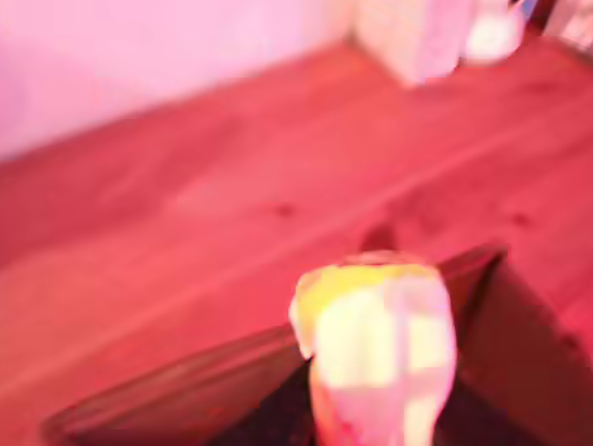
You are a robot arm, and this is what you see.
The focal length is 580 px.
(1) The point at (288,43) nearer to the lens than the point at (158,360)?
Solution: No.
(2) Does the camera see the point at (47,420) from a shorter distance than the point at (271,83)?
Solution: Yes.
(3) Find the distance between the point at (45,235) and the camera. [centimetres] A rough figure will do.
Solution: 42 centimetres.
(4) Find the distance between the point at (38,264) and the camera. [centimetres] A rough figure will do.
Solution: 40 centimetres.
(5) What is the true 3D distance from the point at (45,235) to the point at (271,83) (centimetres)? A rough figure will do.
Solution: 23 centimetres.
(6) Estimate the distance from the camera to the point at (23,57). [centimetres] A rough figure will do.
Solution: 41 centimetres.
